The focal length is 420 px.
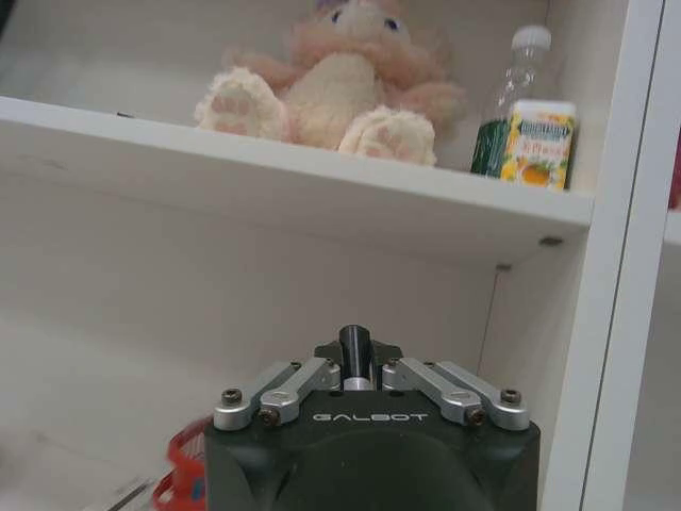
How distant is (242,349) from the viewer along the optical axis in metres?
0.499

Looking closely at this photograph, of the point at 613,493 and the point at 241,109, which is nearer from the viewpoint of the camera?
the point at 613,493

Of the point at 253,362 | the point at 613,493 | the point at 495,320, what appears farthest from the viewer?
the point at 253,362

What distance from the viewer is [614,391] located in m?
0.220

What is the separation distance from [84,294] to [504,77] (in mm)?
550

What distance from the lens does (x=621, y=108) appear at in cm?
24.1

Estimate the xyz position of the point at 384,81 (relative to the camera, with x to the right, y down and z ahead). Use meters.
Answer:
(0.051, -0.182, 0.425)

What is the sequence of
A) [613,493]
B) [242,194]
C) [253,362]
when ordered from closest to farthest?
[613,493] → [242,194] → [253,362]

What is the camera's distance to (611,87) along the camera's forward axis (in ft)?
0.813

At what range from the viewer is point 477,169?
353mm

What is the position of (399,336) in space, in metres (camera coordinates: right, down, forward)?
(0.073, 0.089, 0.473)

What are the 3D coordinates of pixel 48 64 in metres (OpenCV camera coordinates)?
(-0.421, -0.286, 0.605)

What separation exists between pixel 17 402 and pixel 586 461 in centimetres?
63.5

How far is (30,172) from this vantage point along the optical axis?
0.548 metres

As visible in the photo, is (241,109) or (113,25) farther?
(113,25)

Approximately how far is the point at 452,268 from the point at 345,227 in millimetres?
149

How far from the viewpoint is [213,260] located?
1.705 ft

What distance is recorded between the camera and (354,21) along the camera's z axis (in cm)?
41.5

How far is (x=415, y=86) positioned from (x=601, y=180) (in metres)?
0.231

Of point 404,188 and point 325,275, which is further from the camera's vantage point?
point 325,275

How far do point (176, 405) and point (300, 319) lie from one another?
0.606 feet

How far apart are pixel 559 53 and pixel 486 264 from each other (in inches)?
8.34

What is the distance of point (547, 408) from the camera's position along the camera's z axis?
0.241m
